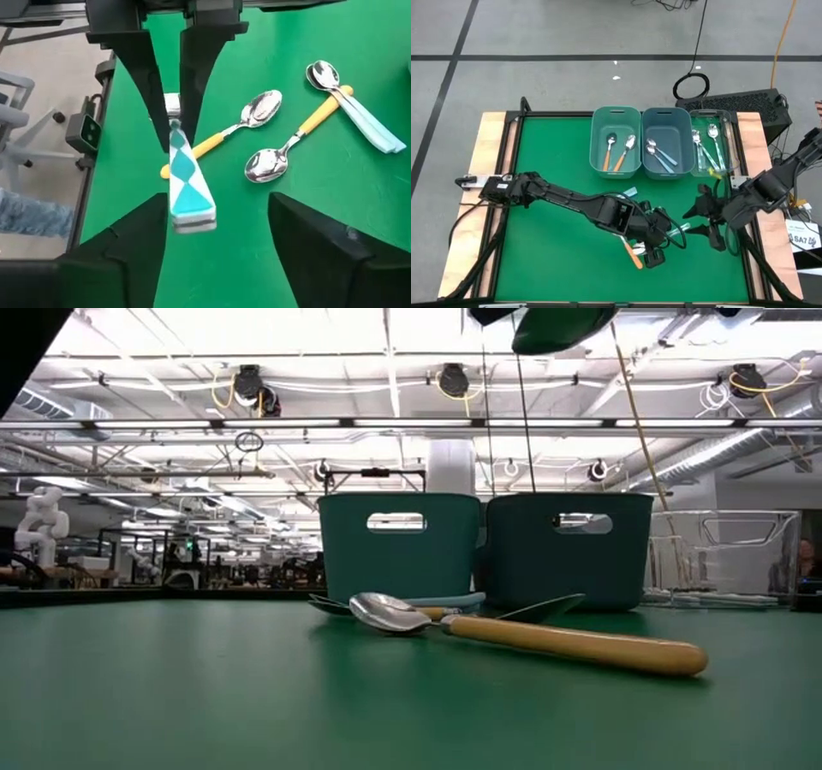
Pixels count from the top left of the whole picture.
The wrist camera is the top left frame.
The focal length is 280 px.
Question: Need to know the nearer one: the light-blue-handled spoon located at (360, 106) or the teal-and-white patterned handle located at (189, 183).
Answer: The nearer one is the teal-and-white patterned handle.

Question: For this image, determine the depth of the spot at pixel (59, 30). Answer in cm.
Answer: 212.2 centimetres.

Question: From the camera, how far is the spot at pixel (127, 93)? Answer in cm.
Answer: About 45.2 centimetres from the camera.

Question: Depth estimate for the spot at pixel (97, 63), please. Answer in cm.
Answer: Close to 182.7 centimetres.

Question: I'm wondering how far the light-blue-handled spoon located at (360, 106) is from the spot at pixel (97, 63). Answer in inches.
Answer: Looks like 71.8 inches.

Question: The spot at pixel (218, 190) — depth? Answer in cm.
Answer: Depth: 34.6 centimetres.

